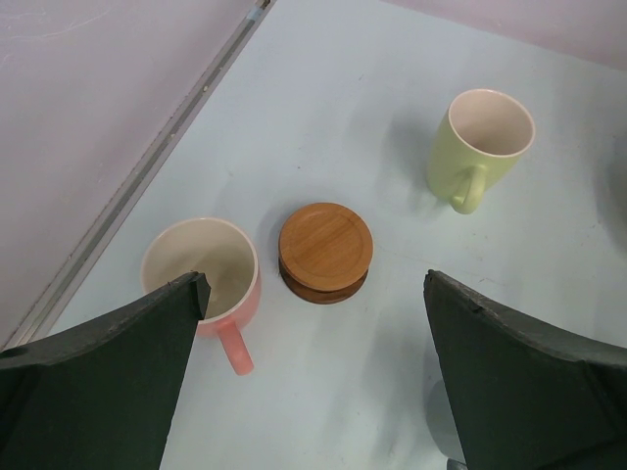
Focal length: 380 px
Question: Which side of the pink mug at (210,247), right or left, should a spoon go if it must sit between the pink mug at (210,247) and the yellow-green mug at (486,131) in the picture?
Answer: right

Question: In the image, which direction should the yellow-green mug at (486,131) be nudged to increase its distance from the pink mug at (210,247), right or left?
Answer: right

